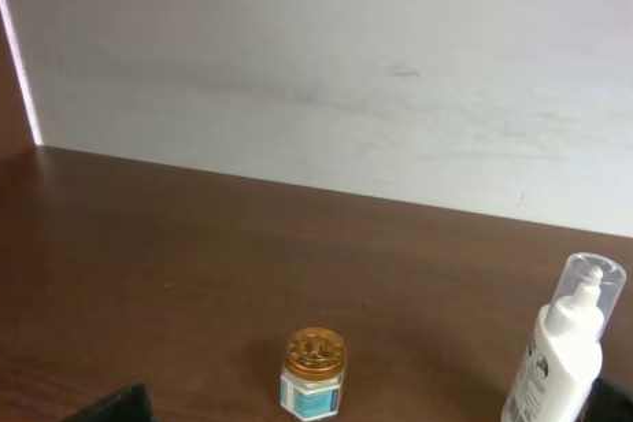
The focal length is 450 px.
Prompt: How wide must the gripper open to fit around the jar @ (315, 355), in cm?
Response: Approximately 3.8 centimetres

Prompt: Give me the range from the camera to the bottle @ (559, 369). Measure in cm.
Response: Approximately 23.1 centimetres

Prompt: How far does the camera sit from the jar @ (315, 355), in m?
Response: Approximately 0.276 metres

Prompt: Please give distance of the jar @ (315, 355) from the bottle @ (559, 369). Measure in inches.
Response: Approximately 5.5 inches

